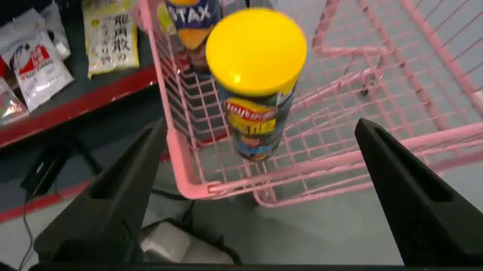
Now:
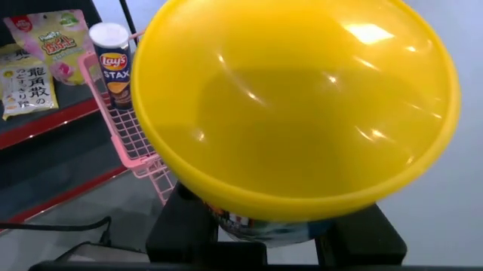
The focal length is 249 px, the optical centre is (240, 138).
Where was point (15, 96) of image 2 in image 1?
[98, 50]
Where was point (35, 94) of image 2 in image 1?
[117, 48]
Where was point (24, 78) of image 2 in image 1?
[109, 28]
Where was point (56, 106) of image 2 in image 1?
[137, 64]
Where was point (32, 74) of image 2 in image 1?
[116, 22]
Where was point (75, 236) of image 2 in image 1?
[162, 203]
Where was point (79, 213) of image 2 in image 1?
[168, 179]
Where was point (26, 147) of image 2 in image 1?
[128, 105]
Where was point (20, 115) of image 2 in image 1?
[103, 74]
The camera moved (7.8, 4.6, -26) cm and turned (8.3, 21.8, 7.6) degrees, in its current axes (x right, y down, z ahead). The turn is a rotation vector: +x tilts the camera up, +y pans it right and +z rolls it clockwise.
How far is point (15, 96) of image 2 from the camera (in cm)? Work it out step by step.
Match in image 1: (98, 50)
Lens distortion: small
With the camera's turn undone = (98, 50) rotated by (-8.3, -21.8, -7.6) degrees = (-75, 97)
Disparity in x = -75 − 15 = -90 px
Pixels from centre = -75 − 240 = -315 px
Depth = (focal length × move right − pixels from centre × move ahead) ÷ disparity = (249 × 7.8 − (-315) × (-26)) ÷ (-90) = (1942.2 − 8190) ÷ (-90) = -6247.8 ÷ (-90) = 69.4 cm
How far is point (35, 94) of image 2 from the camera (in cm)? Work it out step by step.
Match in image 1: (117, 48)
Lens distortion: small
With the camera's turn undone = (117, 48) rotated by (-8.3, -21.8, -7.6) degrees = (-40, 93)
Disparity in x = -40 − 35 = -75 px
Pixels from centre = -40 − 240 = -280 px
Depth = (focal length × move right − pixels from centre × move ahead) ÷ disparity = (249 × 7.8 − (-280) × (-26)) ÷ (-75) = (1942.2 − 7280) ÷ (-75) = -5337.8 ÷ (-75) = 71.2 cm
